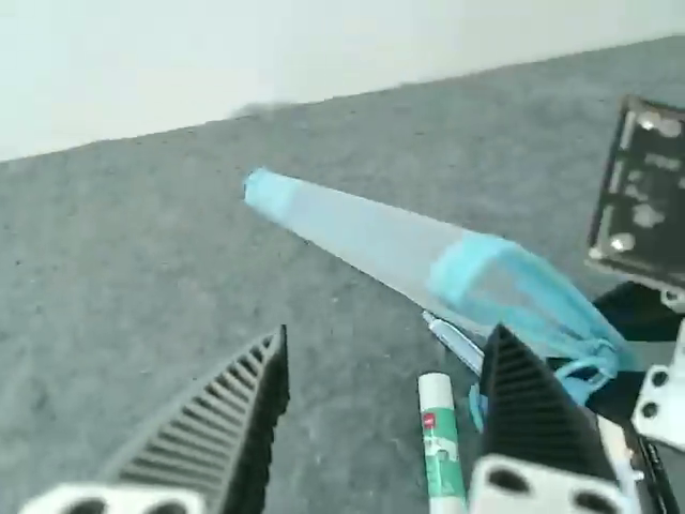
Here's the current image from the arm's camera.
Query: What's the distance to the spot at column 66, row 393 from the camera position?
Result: Its depth is about 0.310 m.
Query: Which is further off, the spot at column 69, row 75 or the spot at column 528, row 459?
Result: The more distant is the spot at column 69, row 75.
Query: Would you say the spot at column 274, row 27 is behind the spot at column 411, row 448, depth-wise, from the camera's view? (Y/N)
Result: Y
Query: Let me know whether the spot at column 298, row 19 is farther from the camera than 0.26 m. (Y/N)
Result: Y
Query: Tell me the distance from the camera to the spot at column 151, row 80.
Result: Roughly 0.434 m.
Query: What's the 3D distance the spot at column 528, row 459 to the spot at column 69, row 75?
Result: Roughly 0.464 m in a straight line.
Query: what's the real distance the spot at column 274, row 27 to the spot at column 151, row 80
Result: approx 0.120 m
